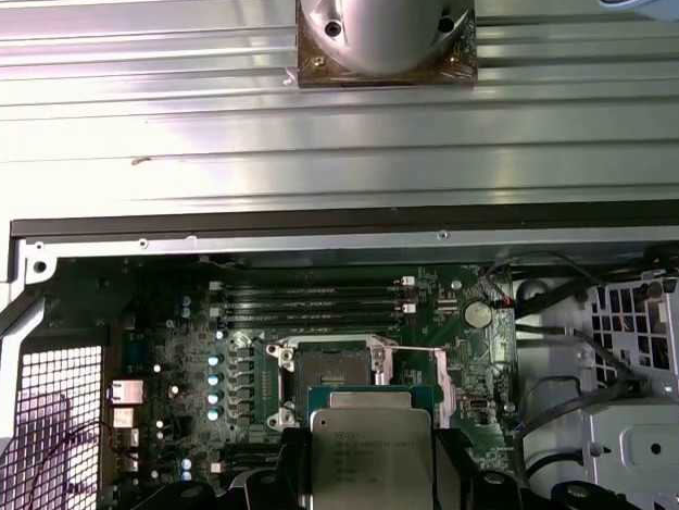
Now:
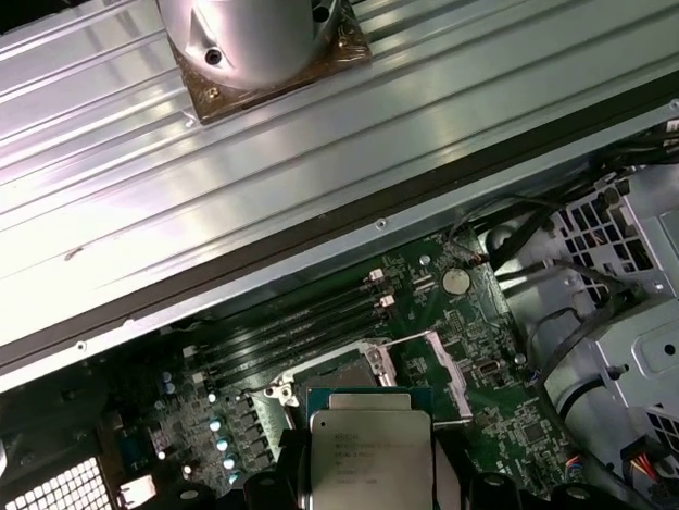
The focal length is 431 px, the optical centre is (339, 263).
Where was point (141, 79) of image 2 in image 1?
[256, 26]
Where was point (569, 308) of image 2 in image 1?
[574, 378]
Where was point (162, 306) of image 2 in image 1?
[222, 234]
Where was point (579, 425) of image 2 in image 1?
[540, 490]
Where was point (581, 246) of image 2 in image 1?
[606, 326]
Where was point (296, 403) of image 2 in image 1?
[291, 369]
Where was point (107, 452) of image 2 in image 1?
[112, 347]
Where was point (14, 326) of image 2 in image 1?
[67, 206]
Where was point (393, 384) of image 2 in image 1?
[389, 384]
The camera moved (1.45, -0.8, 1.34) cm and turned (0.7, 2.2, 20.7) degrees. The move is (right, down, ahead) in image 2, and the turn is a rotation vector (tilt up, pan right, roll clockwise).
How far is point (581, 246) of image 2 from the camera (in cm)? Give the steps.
Match in image 1: (606, 326)
Lens distortion: small
Corrected for the turn = (606, 326) rotated by (-0.7, -2.2, -20.7) degrees = (590, 236)
Disparity in y = 236 - 246 = -10 px
Pixels from centre = 236 - 263 = -27 px
Depth = (focal length * move down - pixels from centre * move ahead) / disparity = (431 * (-0.8) - (-27) * 1.34) / (-10) = (-344.8 - (-36.18)) / (-10) = -308.62 / (-10) = 30.9 cm
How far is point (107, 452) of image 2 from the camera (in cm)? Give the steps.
Match in image 1: (112, 347)
Lens distortion: small
Corrected for the turn = (112, 347) rotated by (-0.7, -2.2, -20.7) degrees = (137, 434)
Disparity in x = 137 - 107 = 30 px
Pixels from centre = 137 - 339 = -202 px
Depth = (focal length * move right - pixels from centre * move ahead) / disparity = (431 * 1.45 - (-202) * 1.34) / 30 = (624.95 - (-270.68)) / 30 = 895.63 / 30 = 29.9 cm
